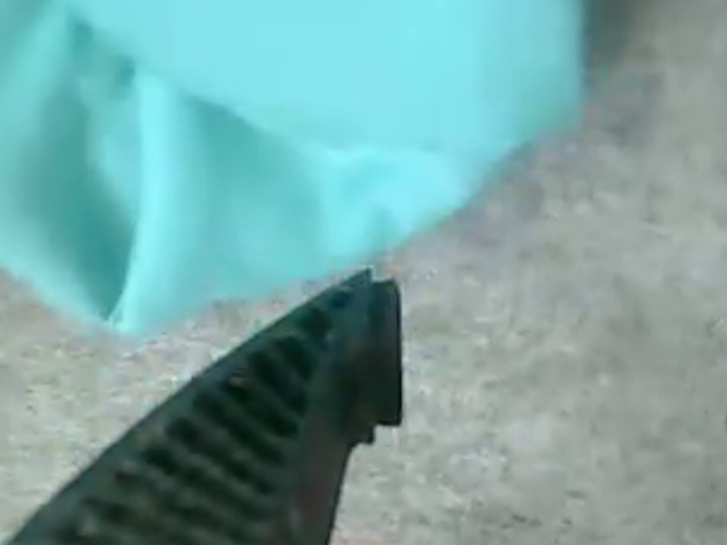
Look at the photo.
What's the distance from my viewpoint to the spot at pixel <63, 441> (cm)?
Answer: 22.1 cm
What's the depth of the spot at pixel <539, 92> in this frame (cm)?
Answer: 15.3 cm
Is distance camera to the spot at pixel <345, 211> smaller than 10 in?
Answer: yes
